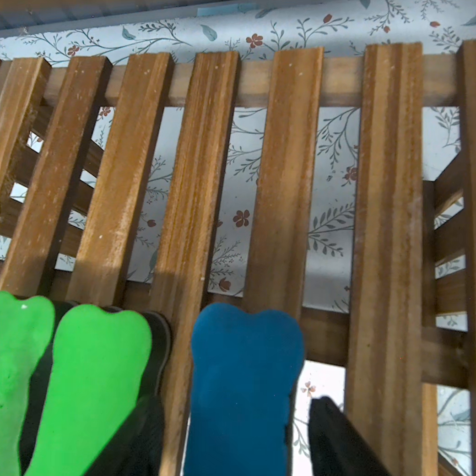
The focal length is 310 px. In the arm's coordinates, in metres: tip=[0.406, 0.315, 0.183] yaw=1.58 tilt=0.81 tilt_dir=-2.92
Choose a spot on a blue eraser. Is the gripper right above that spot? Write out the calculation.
Blue eraser: at (244, 371)
Spot straight below the gripper: (240, 412)
Error right in the image: about 0.003 m
Error up in the image: about 0.012 m
Image right, in the arm's axes = (cos(yaw), sin(yaw)) = (cos(1.58), sin(1.58)) = (-0.009, 1.000)
Image up, in the arm's axes = (-sin(yaw), cos(yaw)) = (-1.000, -0.009)
Move = error right * image right + error up * image up = 0.003 * (-0.009, 1.000) + 0.012 * (-1.000, -0.009) = (-0.012, 0.003) m
New position = tip + move = (0.406, 0.315) + (-0.012, 0.003) = (0.394, 0.318) m
Distance to move = sqrt((-0.012)^2 + 0.003^2) = 0.012 m
Lined up (within 0.02 m)? 0.012 < 0.02, so yes
